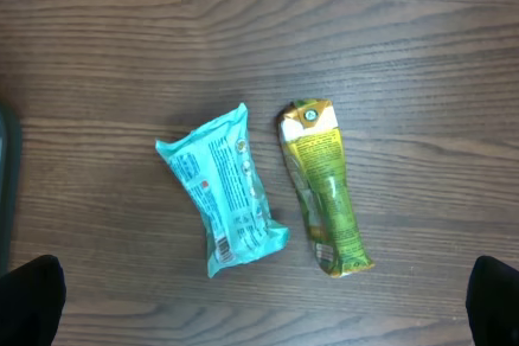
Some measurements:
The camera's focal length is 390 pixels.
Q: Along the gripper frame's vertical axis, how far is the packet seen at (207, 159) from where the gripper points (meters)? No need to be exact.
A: down: 0.08 m
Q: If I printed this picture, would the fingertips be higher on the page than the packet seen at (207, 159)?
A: no
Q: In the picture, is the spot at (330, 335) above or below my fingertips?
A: below
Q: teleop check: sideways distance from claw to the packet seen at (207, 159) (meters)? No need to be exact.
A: left: 0.04 m
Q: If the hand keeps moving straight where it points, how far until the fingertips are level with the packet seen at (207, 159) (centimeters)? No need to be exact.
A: approx. 21 cm
